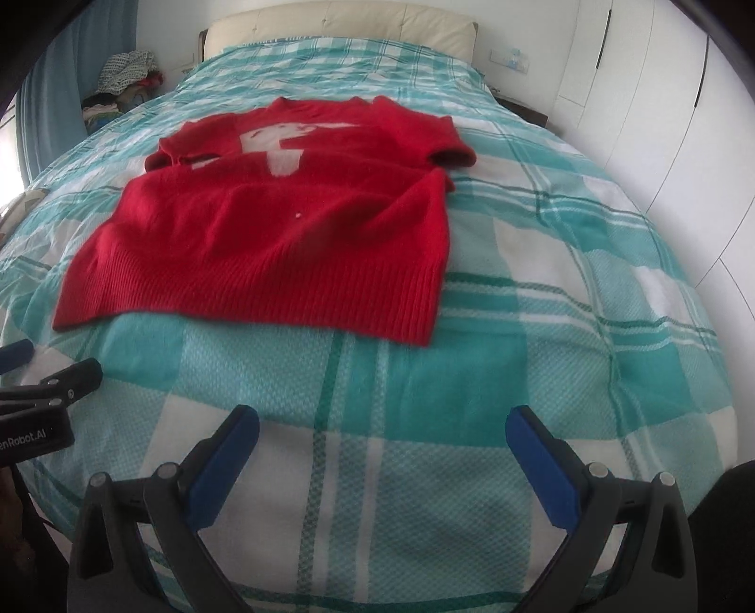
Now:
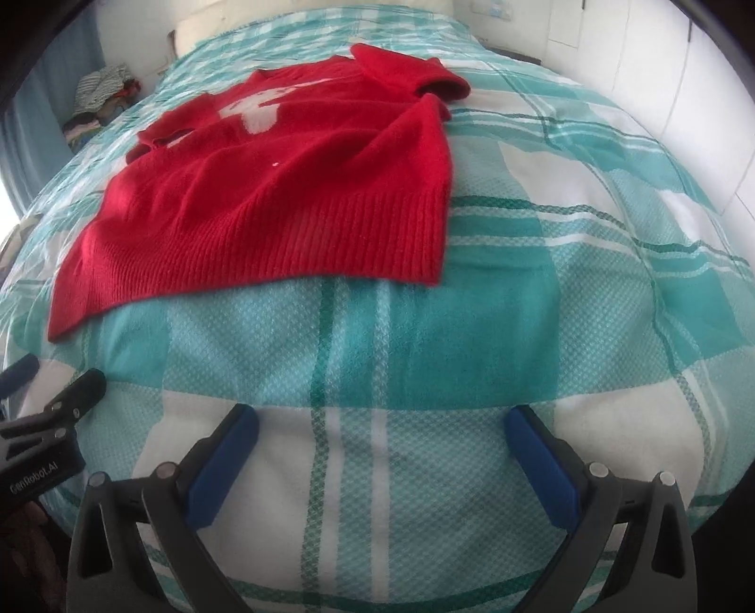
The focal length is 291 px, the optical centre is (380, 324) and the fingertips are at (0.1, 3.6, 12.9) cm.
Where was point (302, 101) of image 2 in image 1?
[323, 150]
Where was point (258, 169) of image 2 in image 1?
[280, 215]
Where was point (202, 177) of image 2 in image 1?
[226, 211]
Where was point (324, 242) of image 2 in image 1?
[338, 300]
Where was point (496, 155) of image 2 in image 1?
[489, 232]
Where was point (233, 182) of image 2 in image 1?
[256, 223]
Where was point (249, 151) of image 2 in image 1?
[272, 193]
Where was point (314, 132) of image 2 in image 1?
[332, 187]
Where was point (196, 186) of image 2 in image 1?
[221, 221]
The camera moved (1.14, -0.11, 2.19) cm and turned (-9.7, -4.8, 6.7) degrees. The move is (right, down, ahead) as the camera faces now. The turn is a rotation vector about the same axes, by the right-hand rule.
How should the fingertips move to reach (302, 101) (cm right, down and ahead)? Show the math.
Match in image 1: (323, 150)
Lens distortion: too large to triangulate
Depth by eye ≈ 17.3 cm
Right of the camera ≈ -6.2 cm
Down from the camera ≈ -17.6 cm
From the fingertips = (right, down, depth) - fingertips = (-6.2, -17.6, 17.3) - (0.1, 3.6, 12.9) = (-6.3, -21.2, 4.4) cm
Is that point where the fingertips would close? no
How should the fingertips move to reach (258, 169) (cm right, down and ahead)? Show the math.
Match in image 1: (280, 215)
Lens distortion: too large to triangulate
Depth by eye ≈ 14.3 cm
Right of the camera ≈ -7.2 cm
Down from the camera ≈ -9.2 cm
From the fingertips = (right, down, depth) - fingertips = (-7.2, -9.2, 14.3) - (0.1, 3.6, 12.9) = (-7.3, -12.8, 1.4) cm
Is that point where the fingertips would close? no
